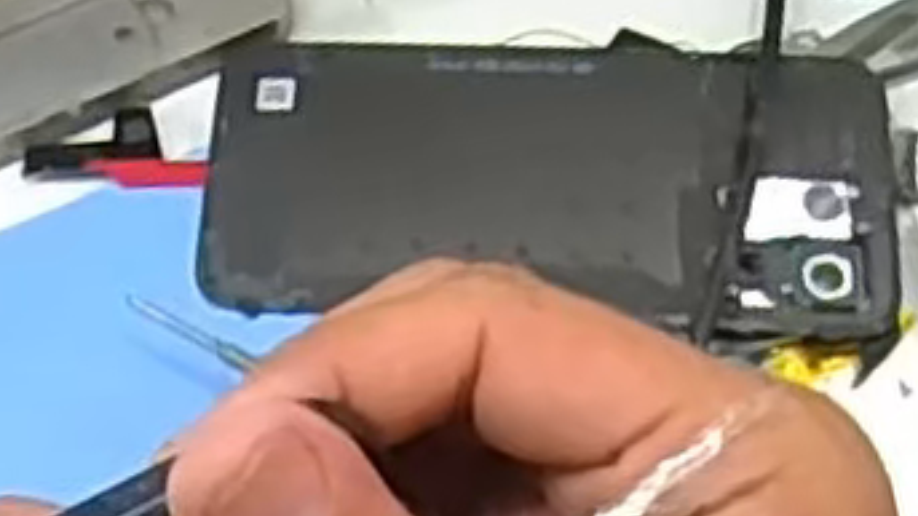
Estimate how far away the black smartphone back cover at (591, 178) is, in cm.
41.8
